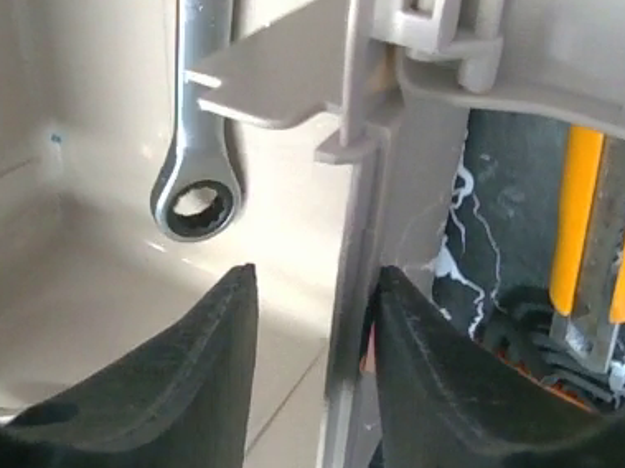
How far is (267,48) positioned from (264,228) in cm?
15.7

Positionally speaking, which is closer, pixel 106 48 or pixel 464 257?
pixel 464 257

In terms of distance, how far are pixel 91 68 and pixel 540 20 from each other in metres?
0.22

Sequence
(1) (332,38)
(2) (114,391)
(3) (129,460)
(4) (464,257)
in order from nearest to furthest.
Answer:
(3) (129,460) < (2) (114,391) < (1) (332,38) < (4) (464,257)

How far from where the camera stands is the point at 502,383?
0.09 m

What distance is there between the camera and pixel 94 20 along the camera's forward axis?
26.4 centimetres

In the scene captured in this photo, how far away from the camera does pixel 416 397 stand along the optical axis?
81 millimetres

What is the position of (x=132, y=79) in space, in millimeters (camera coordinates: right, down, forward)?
(-69, -59, 272)

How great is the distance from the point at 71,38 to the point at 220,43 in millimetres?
75

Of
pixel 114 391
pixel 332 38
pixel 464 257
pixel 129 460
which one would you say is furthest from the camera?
pixel 464 257

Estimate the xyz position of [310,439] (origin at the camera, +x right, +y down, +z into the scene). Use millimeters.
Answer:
(-1, 69, 248)

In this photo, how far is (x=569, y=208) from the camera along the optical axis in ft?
0.67

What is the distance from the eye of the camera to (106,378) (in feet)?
0.29

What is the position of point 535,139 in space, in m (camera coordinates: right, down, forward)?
(0.067, -0.028, 0.212)

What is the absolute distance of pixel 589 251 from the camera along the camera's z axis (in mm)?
208

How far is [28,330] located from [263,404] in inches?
4.05

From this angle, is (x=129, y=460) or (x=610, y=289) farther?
(x=610, y=289)

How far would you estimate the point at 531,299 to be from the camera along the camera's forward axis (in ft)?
0.79

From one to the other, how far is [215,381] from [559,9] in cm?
6.7

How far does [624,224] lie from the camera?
7.74 inches

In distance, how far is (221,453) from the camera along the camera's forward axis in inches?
3.73

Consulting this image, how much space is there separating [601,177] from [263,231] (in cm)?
13.2

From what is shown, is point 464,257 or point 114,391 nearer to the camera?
point 114,391
